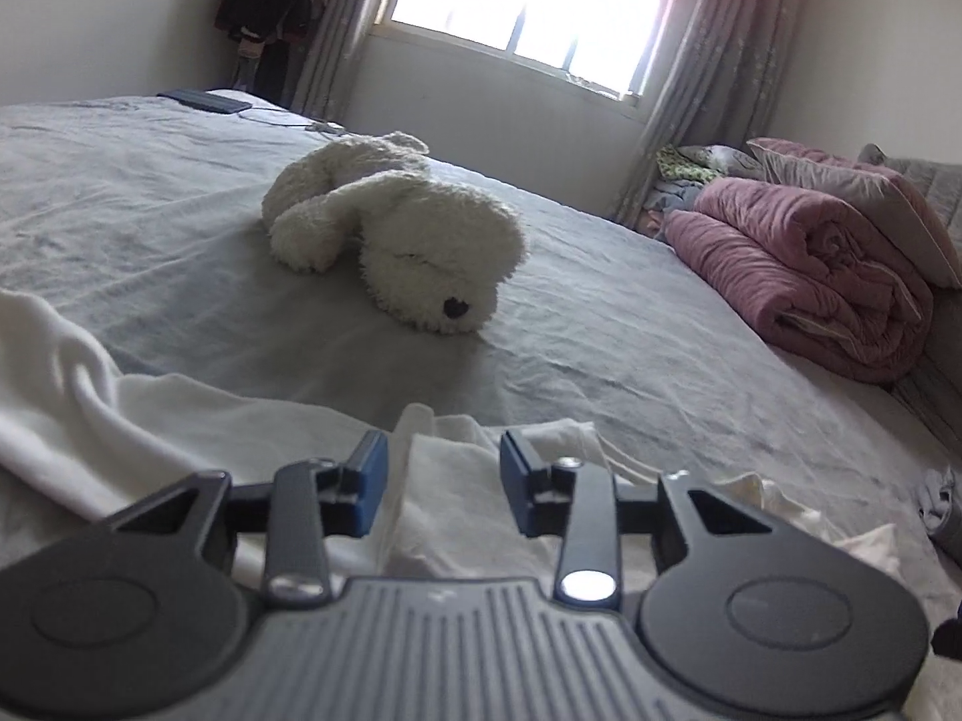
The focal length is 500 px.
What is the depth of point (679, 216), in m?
1.217
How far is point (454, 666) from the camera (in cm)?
4.7
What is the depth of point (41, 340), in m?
0.188
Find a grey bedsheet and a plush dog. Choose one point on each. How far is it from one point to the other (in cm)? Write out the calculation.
Grey bedsheet: pixel (118, 209), depth ≈ 38.9 cm
Plush dog: pixel (441, 246), depth ≈ 36.5 cm
Difference in the image plane ≈ 30.6 cm
Depth difference = 38.9 - 36.5 = 2.4 cm
Straight-line distance = sqrt(difference in the image plane^2 + depth difference^2) = sqrt(30.6^2 + 2.4^2) = 30.7 cm
